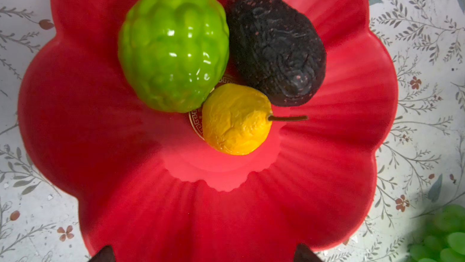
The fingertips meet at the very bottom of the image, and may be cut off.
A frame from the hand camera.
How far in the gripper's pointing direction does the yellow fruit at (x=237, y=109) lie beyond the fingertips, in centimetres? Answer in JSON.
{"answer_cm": 6.4}
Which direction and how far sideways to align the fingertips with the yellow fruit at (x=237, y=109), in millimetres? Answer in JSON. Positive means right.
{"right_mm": 24}
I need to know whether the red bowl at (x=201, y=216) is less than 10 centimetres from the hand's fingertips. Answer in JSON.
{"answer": true}
